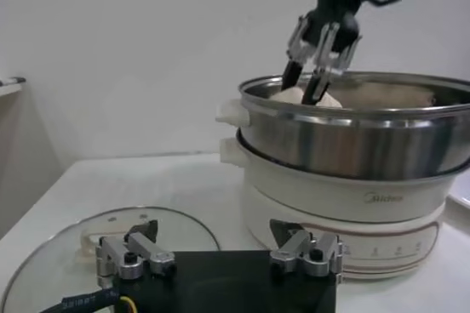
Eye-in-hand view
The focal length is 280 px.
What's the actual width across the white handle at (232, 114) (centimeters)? 4.3
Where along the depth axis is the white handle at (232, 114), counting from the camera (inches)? 14.6
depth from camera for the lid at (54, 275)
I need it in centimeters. 37.9
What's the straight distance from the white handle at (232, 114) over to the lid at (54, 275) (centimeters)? 32.5
